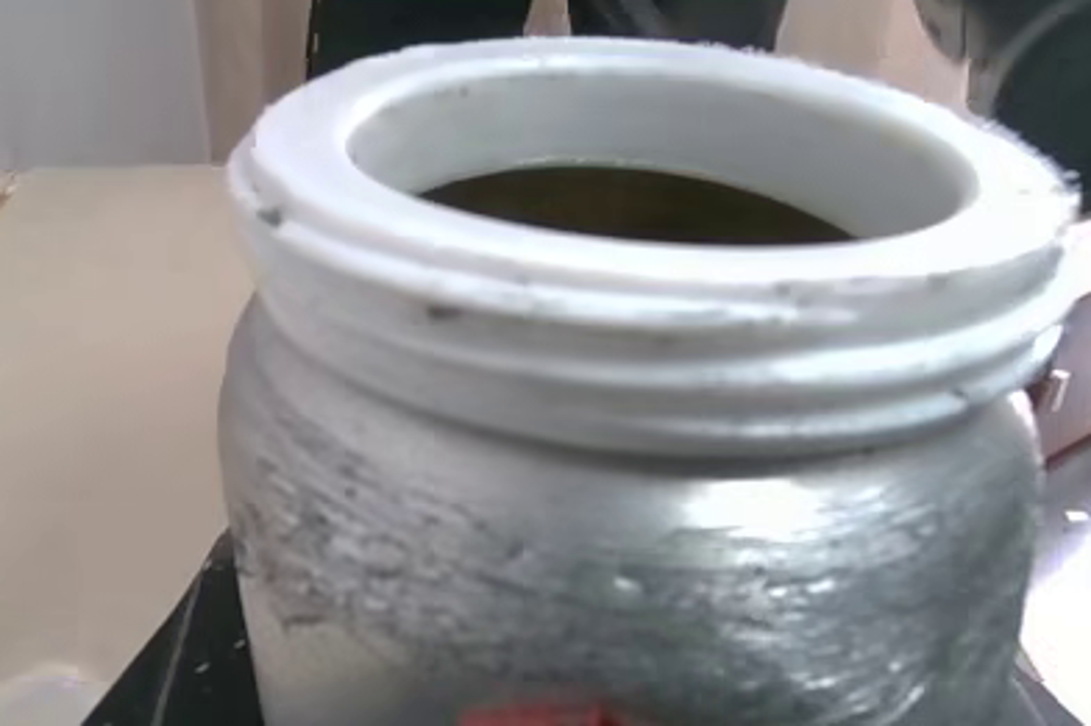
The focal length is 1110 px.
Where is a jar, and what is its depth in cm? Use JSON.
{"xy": [485, 521], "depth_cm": 5.3}
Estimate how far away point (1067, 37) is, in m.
0.242
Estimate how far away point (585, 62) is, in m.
0.065
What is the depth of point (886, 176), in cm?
6.2
